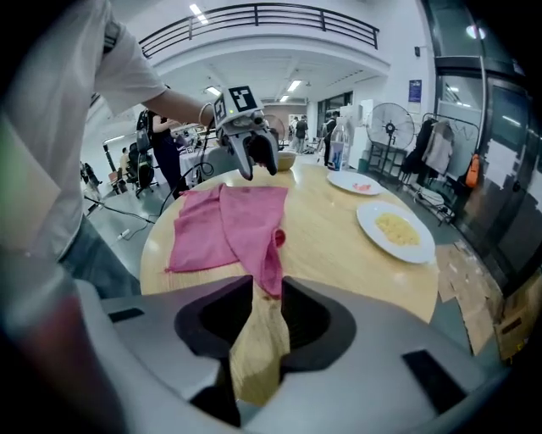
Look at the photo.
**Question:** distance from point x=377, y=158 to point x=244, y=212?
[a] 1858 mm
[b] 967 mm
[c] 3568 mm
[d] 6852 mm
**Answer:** [c] 3568 mm

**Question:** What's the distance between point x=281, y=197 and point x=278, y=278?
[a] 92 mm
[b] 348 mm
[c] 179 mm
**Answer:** [c] 179 mm

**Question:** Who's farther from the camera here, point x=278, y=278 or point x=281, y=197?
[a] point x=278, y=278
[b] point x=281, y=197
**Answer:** [b] point x=281, y=197

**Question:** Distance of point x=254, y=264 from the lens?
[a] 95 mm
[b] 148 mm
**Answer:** [b] 148 mm

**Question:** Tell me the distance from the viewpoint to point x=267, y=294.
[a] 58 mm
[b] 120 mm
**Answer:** [b] 120 mm

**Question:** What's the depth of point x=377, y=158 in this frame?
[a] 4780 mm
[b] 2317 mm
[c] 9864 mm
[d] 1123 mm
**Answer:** [b] 2317 mm

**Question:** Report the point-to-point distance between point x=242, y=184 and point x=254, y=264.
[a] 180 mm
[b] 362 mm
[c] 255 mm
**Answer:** [c] 255 mm

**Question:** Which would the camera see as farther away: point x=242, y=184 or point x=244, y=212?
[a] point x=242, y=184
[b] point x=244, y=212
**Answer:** [a] point x=242, y=184

